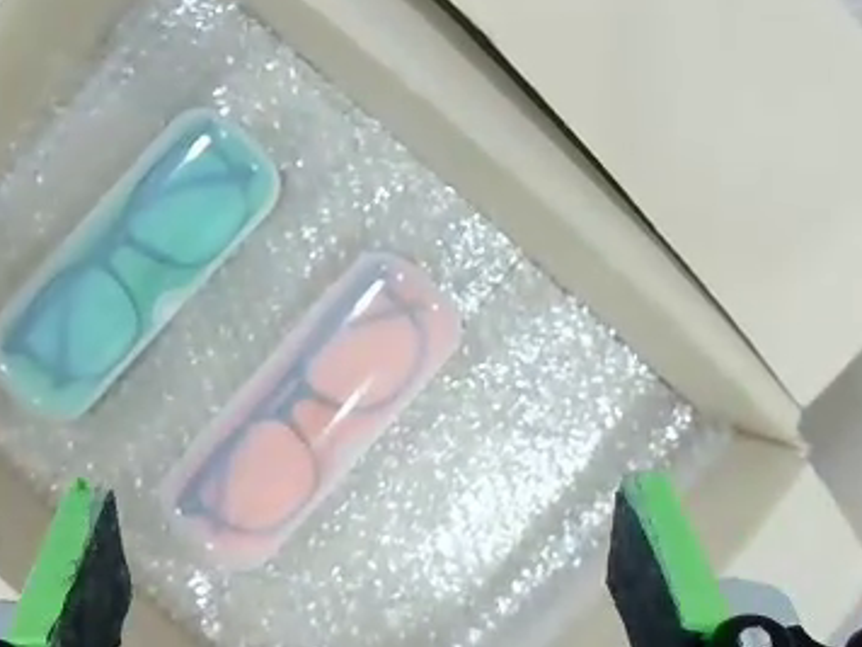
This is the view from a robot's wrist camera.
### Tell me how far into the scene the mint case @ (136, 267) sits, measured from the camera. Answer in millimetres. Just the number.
417

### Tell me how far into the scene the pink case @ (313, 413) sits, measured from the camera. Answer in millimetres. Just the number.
414

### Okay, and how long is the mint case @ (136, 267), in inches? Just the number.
6.8

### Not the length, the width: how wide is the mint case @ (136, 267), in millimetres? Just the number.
64

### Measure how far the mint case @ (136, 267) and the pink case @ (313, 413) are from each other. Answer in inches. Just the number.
4.3

